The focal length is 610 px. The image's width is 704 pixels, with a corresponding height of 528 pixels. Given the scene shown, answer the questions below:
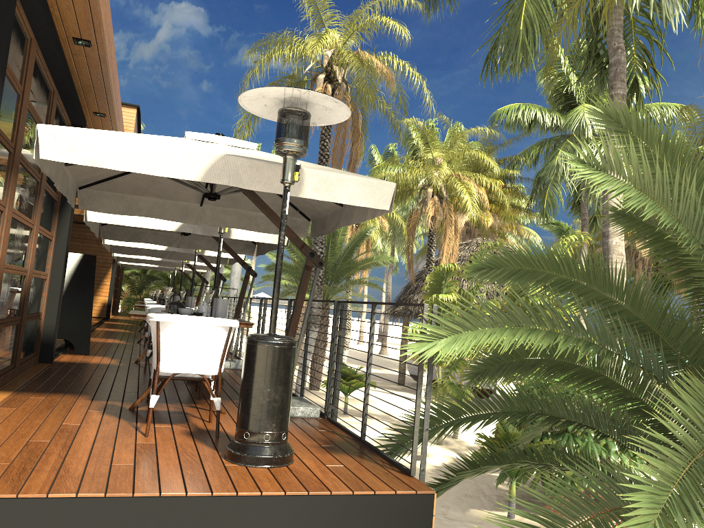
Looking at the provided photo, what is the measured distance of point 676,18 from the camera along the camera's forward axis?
1025 cm

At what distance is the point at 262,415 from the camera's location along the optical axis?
3.45 metres

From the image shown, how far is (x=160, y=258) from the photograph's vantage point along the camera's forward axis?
13579 mm

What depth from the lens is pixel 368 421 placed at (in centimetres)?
1525

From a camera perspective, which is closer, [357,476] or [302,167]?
[357,476]

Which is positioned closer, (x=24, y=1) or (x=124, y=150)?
(x=124, y=150)

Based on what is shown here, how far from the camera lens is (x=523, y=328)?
3554mm

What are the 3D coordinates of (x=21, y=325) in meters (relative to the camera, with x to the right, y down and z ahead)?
(-3.12, 0.69, 5.76)

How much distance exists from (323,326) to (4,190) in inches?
638

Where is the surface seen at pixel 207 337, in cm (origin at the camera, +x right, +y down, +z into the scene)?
(-95, 56, 401)

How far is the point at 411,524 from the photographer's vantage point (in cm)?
319

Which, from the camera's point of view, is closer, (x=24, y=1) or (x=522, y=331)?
(x=522, y=331)

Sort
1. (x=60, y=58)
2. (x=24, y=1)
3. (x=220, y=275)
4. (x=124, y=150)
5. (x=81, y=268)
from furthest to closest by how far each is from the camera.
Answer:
(x=220, y=275) → (x=81, y=268) → (x=60, y=58) → (x=24, y=1) → (x=124, y=150)

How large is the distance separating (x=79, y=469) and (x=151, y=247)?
7647mm

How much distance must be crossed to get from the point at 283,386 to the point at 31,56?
3.39m

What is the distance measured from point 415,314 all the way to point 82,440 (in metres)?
18.9

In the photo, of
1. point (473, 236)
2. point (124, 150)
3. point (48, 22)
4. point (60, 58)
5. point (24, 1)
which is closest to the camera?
point (124, 150)

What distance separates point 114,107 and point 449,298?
295 inches

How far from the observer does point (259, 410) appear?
3.46m

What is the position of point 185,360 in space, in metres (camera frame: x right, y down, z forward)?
(-1.09, 0.71, 4.00)

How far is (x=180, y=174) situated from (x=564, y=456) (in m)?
3.36

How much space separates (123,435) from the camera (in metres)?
3.86

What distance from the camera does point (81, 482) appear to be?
2880 mm
